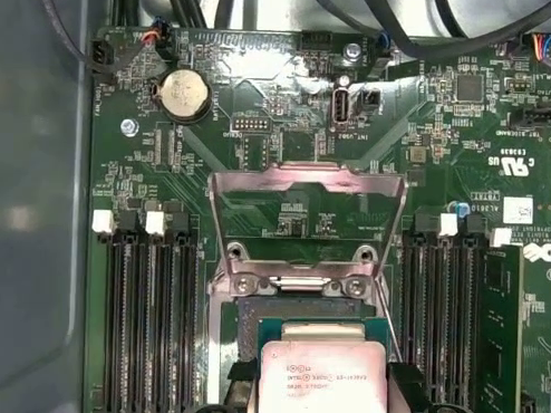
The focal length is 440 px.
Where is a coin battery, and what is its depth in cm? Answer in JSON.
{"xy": [179, 93], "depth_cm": 18.3}
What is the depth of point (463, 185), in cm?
19.2
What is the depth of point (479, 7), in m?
0.208
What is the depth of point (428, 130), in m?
0.192
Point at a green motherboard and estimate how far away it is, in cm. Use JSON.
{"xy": [278, 126], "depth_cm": 19.1}
